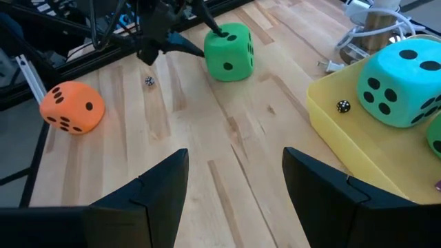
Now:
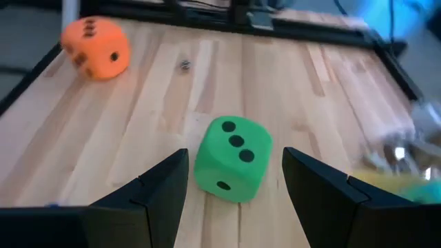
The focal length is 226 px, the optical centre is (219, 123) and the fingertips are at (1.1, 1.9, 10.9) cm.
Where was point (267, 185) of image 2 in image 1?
[255, 137]
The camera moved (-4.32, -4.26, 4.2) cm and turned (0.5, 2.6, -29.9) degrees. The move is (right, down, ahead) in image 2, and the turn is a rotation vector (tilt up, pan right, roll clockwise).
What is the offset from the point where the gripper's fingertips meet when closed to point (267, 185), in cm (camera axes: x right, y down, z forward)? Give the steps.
Same point in image 1: (255, 137)
Lens distortion: small
Corrected for the turn = (255, 137) rotated by (-0.5, -2.6, 29.9) degrees = (233, 152)
Parallax in x = 233 − 267 = -34 px
Pixels from centre = 233 − 219 = 14 px
Depth = (focal length × move right − pixels from centre × move ahead) / parallax = (226 × (-4.32) − 14 × 4.2) / (-34) = (-976.32 − 58.8) / (-34) = -1035.12 / (-34) = 30.4 cm
Right of the camera = (x − centre x) × depth / focal length = (267 − 219) × 30.4 / 226 = 6.5 cm
Down from the camera = (y − centre y) × depth / focal length = (185 − 123) × 30.4 / 226 = 8.3 cm
Offset = (right, down, depth) − fingertips = (6.5, 8.3, 30.4) − (1.1, 1.9, 10.9) = (5.4, 6.4, 19.5) cm
Would the fingertips close on that exact spot? no
